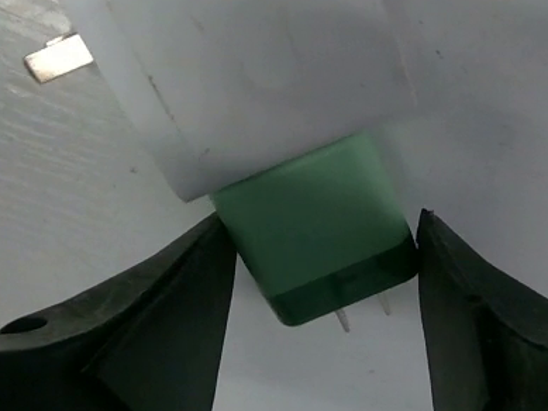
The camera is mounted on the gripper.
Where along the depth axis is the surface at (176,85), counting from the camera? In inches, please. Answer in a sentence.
The estimated depth of the surface at (176,85) from the camera is 4.3 inches.
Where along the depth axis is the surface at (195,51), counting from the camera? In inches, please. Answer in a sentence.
The estimated depth of the surface at (195,51) from the camera is 4.1 inches.
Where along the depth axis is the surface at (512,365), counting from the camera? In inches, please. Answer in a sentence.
The estimated depth of the surface at (512,365) from the camera is 2.5 inches.
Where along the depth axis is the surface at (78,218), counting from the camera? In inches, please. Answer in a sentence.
The estimated depth of the surface at (78,218) from the camera is 6.2 inches.
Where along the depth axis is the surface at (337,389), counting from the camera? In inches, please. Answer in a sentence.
The estimated depth of the surface at (337,389) from the camera is 7.7 inches.
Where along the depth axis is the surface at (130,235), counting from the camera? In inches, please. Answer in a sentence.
The estimated depth of the surface at (130,235) from the camera is 6.3 inches.
